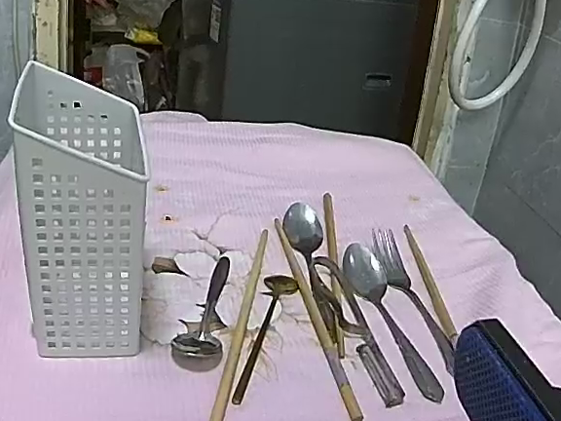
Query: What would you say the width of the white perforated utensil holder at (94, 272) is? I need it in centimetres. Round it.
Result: 7 cm
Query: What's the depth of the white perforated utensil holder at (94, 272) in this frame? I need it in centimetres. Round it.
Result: 35 cm
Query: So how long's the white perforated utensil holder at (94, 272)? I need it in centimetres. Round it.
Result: 19 cm
